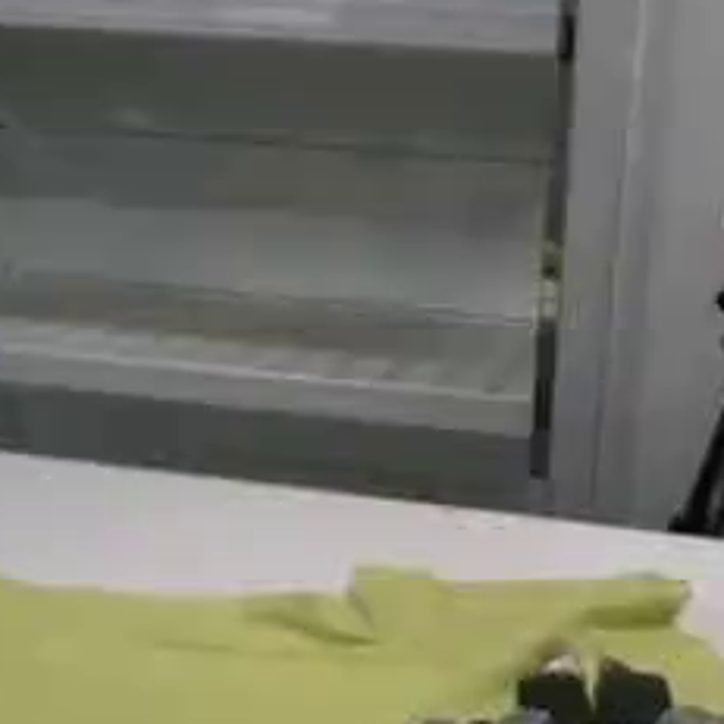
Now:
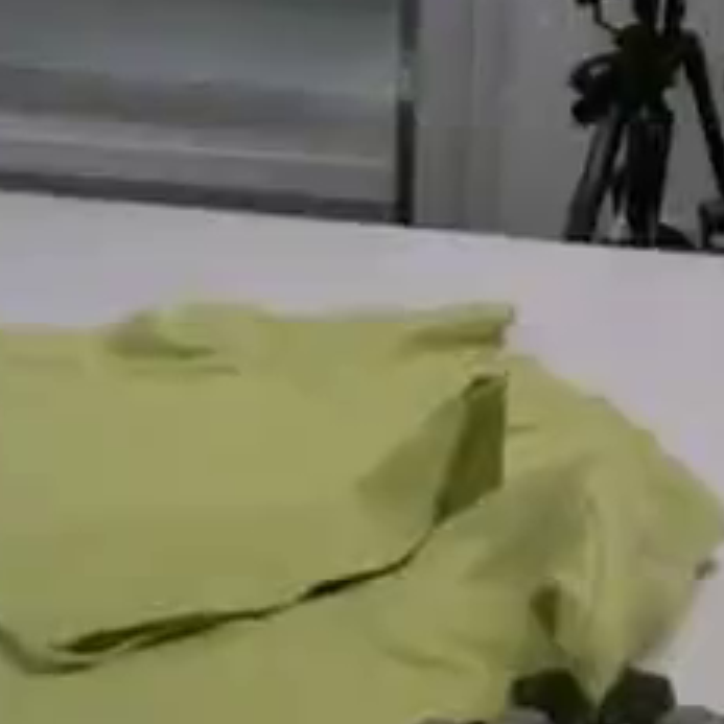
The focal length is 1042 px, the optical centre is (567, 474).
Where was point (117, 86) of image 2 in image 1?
[260, 305]
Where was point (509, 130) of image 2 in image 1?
[651, 346]
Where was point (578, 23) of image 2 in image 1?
out of view
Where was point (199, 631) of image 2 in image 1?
out of view
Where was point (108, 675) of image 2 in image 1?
out of view
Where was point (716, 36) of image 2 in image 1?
out of view
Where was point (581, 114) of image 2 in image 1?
out of view
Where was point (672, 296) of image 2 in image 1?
out of view
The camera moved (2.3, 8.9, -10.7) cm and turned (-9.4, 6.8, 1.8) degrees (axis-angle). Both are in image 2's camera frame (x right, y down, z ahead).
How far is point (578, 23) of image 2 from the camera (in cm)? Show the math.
Match in image 1: out of view, so can't triangulate
Depth by eye ≈ 151.6 cm
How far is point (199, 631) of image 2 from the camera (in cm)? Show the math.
Match in image 1: out of view, so can't triangulate
Depth by eye ≈ 28.8 cm
